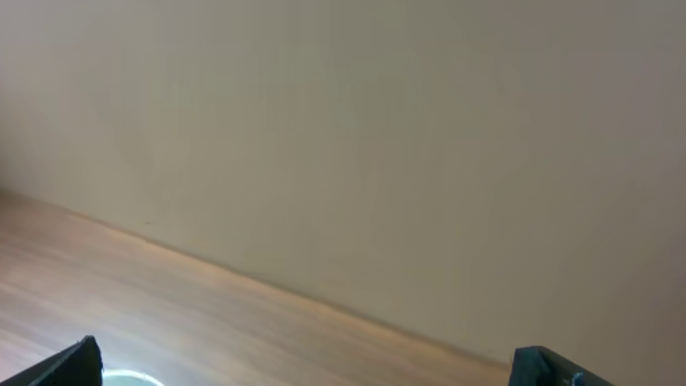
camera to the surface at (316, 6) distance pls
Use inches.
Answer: roughly 16.3 in
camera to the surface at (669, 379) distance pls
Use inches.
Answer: roughly 18.7 in
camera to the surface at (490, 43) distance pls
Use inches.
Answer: roughly 14.6 in
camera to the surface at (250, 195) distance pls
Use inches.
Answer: roughly 23.4 in
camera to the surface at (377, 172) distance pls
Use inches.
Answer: roughly 19.2 in
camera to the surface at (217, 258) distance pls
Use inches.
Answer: roughly 28.0 in
